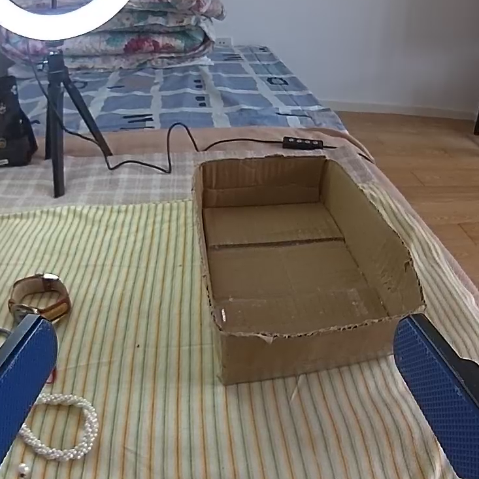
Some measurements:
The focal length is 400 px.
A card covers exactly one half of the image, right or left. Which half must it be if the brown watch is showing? right
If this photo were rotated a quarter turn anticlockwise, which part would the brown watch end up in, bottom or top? bottom
